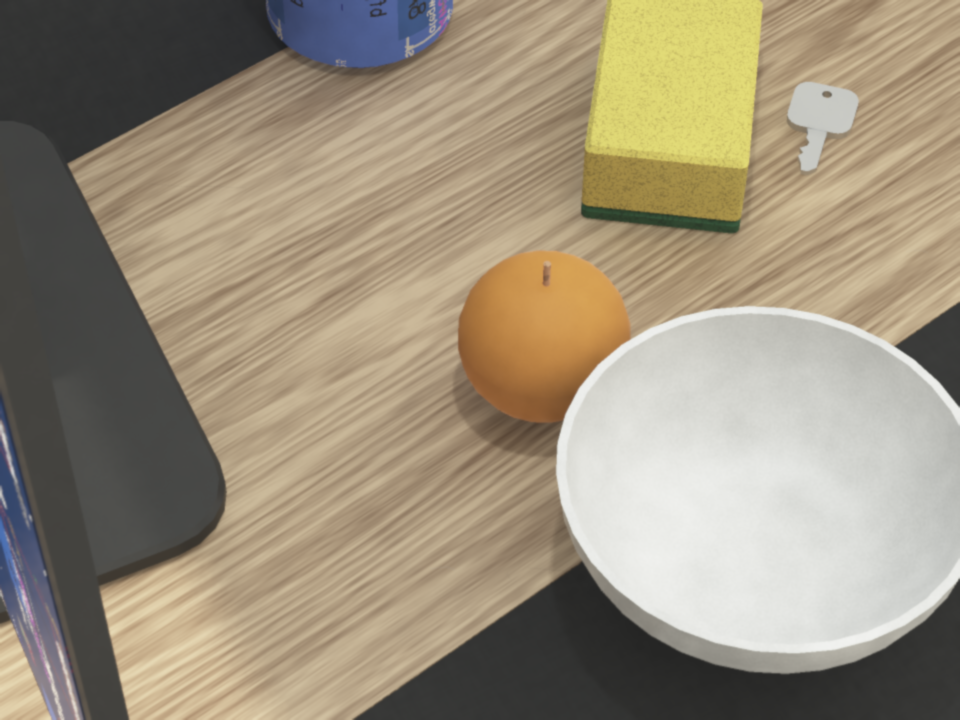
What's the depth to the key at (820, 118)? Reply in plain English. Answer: 88.0 cm from the camera.
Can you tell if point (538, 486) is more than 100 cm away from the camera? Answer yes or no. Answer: No.
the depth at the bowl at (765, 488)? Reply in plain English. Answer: Estimated at 76.5 cm.
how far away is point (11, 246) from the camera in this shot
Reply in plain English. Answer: 36.7 cm or so.
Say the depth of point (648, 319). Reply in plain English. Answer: 81.8 cm.
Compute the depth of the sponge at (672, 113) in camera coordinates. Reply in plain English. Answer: Estimated at 83.2 cm.
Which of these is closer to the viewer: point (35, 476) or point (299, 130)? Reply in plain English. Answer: It's point (35, 476).
